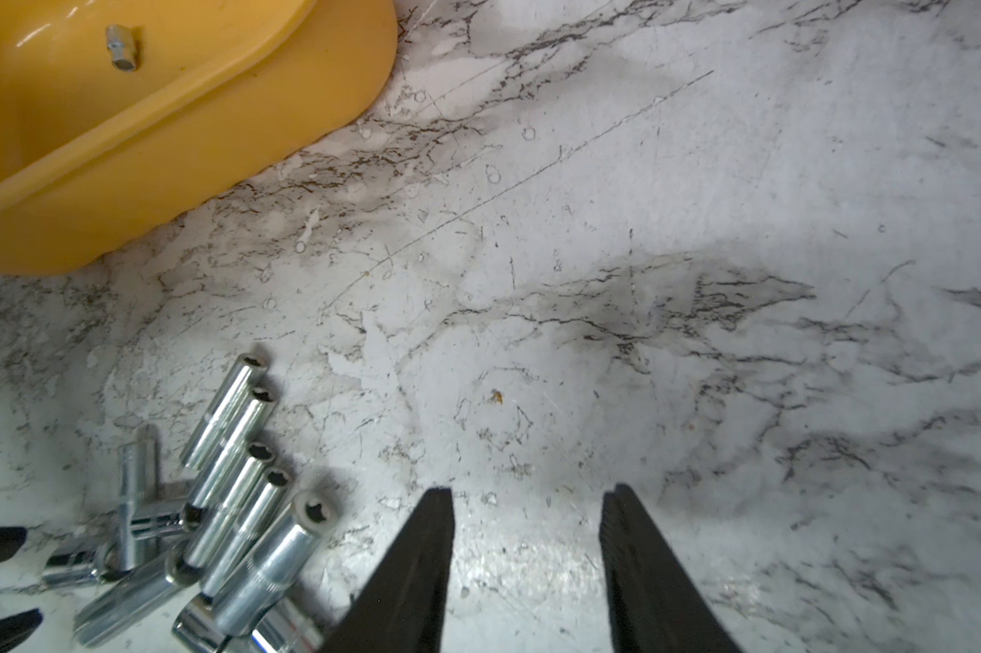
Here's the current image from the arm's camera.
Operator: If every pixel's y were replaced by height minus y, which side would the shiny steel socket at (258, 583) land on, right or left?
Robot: Left.
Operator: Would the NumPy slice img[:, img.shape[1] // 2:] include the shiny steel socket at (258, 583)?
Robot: No.
